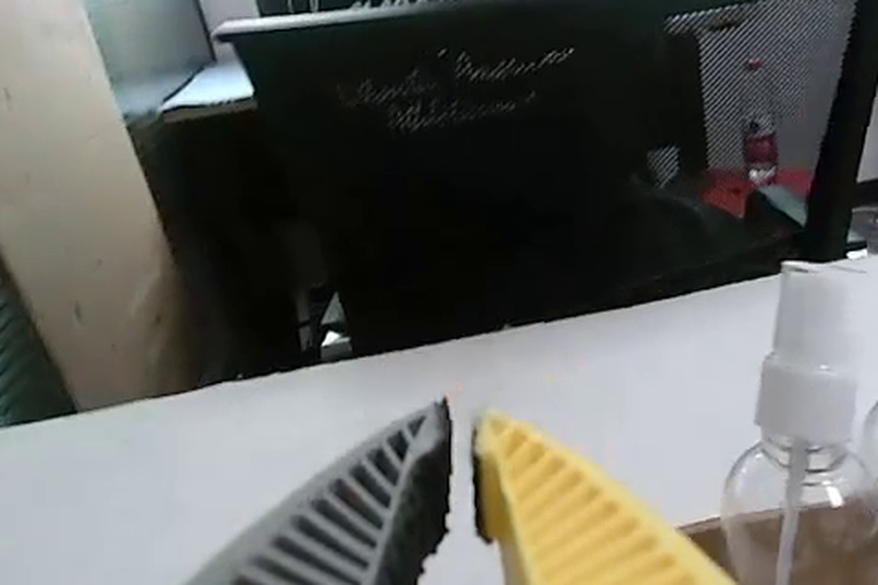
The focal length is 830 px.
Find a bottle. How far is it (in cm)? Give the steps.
Pixel: (811, 563)
Edge pixels: (730, 476), (870, 472)
Size in the image = √((870 - 730)² + (476 - 472)²) = 140 px
Physical size ≈ 3.4 cm
Distance = focal length · physical size / size in the image = 830 · 3.4 / 140 = 20.2 cm
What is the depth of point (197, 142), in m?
1.643
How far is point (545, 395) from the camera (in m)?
0.431
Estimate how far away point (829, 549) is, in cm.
21.0
